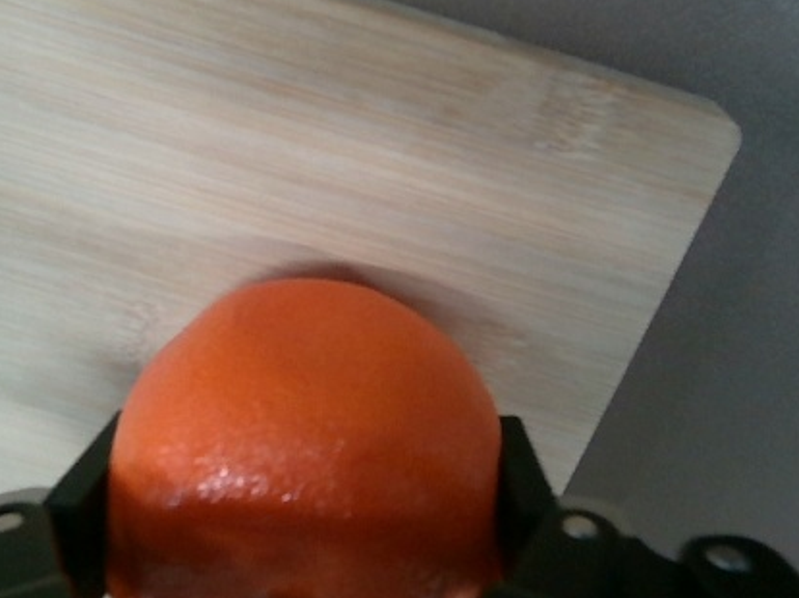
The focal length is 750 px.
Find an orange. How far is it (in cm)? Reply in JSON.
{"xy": [305, 458], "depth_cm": 11.3}
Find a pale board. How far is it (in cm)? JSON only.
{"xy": [35, 126], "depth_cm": 14.8}
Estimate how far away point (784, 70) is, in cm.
14.6
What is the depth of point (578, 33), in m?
0.146
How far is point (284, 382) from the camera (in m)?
0.119
